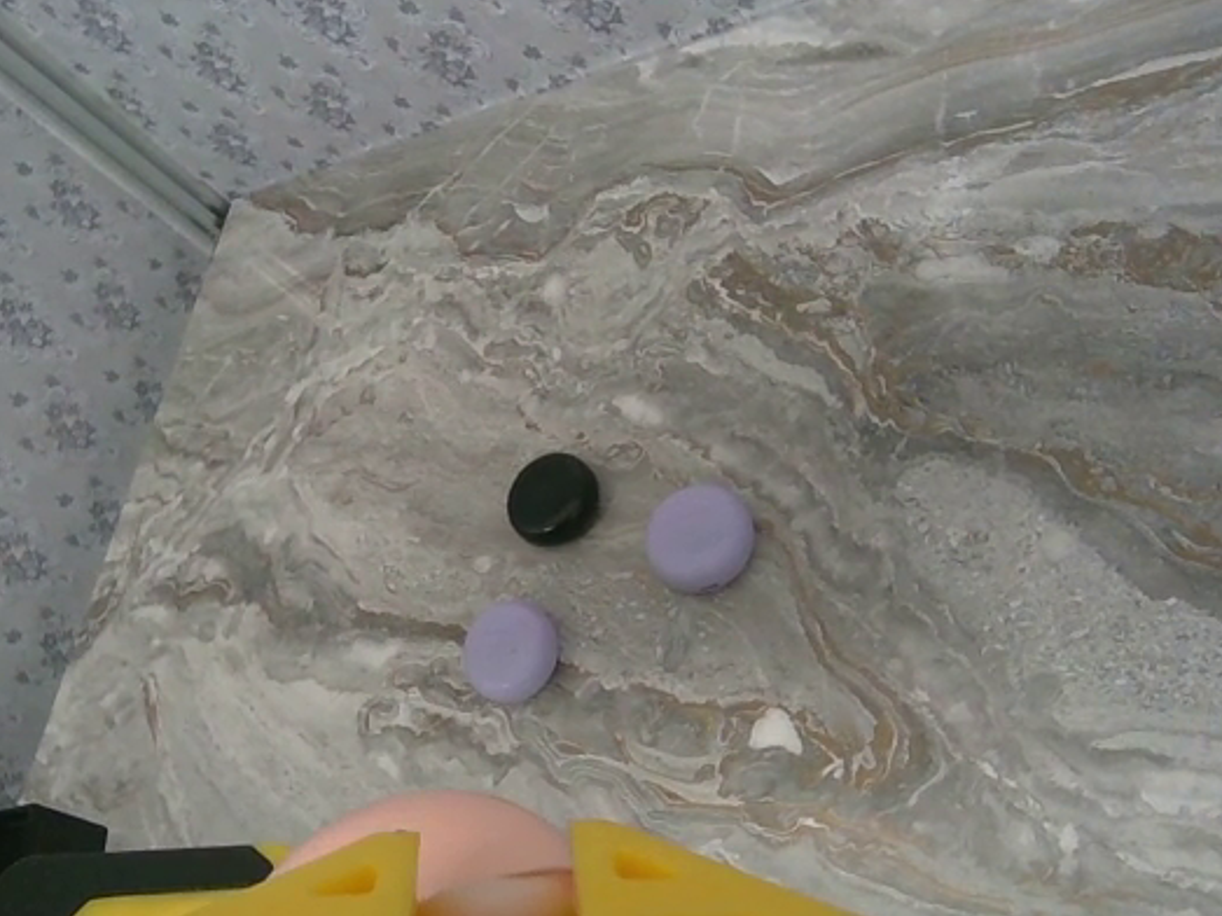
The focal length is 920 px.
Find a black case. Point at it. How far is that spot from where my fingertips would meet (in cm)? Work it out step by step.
Where the fingertips would meet: pixel (494, 874), depth ≈ 9.3 cm
Black case: pixel (552, 501), depth ≈ 45.5 cm
Forward = object depth - fingertip depth = 45.5 - 9.3 = 36.2 cm
Right of the fingertips ≈ 3.3 cm
Down from the fingertips ≈ -4.9 cm
Straight-line distance = sqrt(forward^2 + right^2 + down^2) = sqrt(36.2^2 + 3.3^2 + (-4.9)^2) = 36.7 cm
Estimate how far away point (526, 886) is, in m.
0.091
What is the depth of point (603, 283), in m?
0.518
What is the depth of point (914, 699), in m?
0.347
